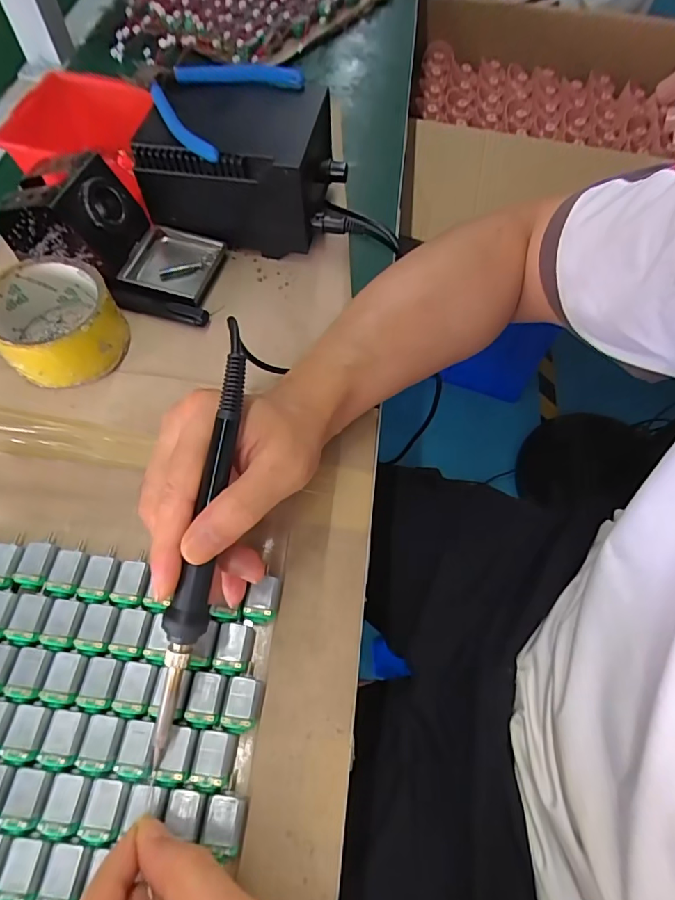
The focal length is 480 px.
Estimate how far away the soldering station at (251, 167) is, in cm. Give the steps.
Opposite edges: (133, 170), (342, 170)
Physical span ≈ 18.5 cm
Span in the image = 342 - 133 = 209 px
Depth = focal length × physical span / span in the image = 480 × 18.5 / 209 = 42.5 cm
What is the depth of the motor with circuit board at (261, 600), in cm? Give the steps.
Opposite edges: (265, 575), (265, 624)
Physical span ≈ 2.9 cm
Span in the image = 624 - 575 = 49 px
Depth = focal length × physical span / span in the image = 480 × 2.9 / 49 = 28.4 cm
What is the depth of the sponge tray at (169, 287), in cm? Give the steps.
Opposite edges: (108, 285), (207, 312)
Physical span ≈ 8.6 cm
Span in the image = √((207 - 108)² + (312 - 285)²) = 103 px
Depth = focal length × physical span / span in the image = 480 × 8.6 / 103 = 40.1 cm
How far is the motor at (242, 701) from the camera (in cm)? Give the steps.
Opposite edges: (248, 676), (236, 733)
Physical span ≈ 3.3 cm
Span in the image = √((248 - 236)² + (733 - 676)²) = 58 px
Depth = focal length × physical span / span in the image = 480 × 3.3 / 58 = 27.3 cm
